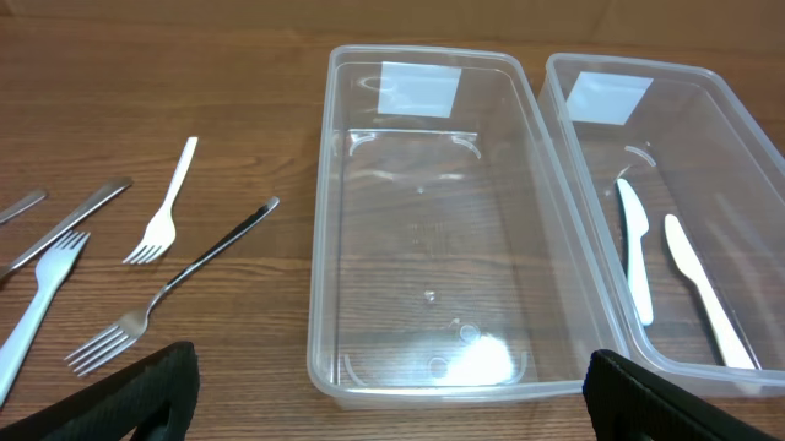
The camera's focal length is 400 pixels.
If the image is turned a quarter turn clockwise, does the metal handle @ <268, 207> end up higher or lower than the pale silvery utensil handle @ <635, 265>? higher
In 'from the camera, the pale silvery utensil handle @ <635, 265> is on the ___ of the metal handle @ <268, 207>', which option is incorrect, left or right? left
